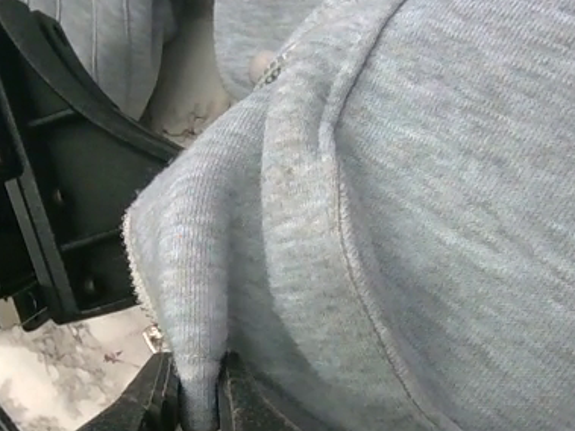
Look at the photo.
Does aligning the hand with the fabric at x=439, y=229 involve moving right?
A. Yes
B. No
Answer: A.
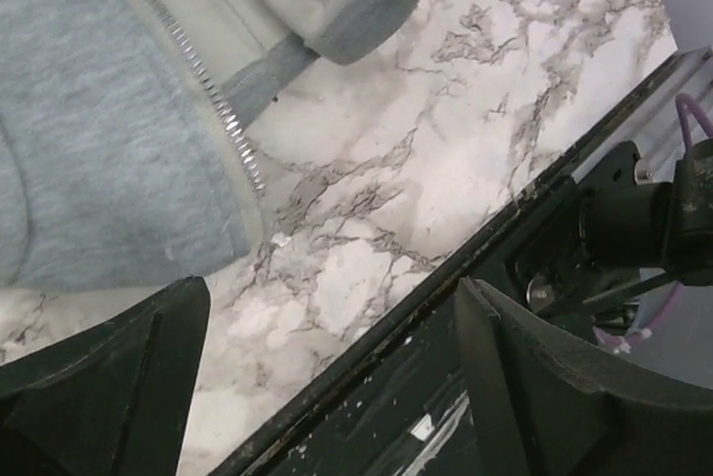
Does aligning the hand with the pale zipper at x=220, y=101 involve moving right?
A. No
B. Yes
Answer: A.
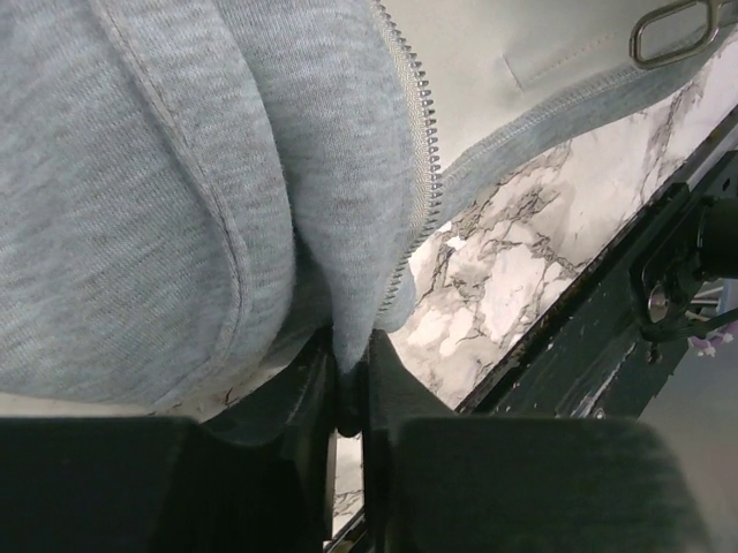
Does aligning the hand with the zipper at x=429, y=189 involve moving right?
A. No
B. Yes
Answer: B.
